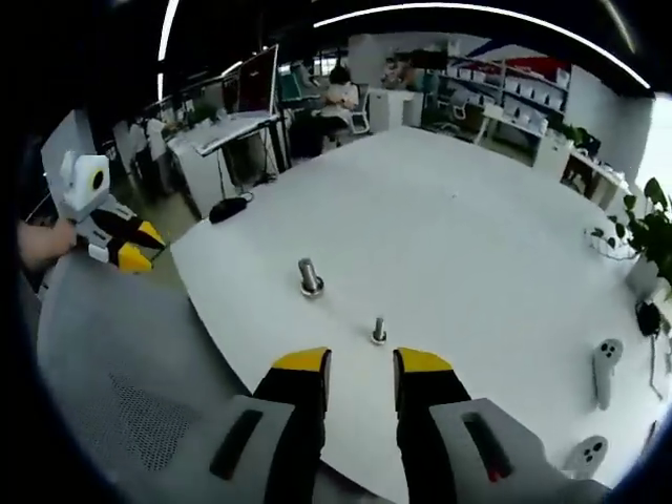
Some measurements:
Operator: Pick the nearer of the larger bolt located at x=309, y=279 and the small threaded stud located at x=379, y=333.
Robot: small threaded stud
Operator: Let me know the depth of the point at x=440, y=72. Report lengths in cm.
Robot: 312.3
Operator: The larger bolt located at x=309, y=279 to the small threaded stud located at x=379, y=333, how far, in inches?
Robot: 4.7
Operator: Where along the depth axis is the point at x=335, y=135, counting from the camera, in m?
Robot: 2.008
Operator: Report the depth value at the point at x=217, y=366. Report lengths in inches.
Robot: 9.7
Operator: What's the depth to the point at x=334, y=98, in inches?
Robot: 70.7
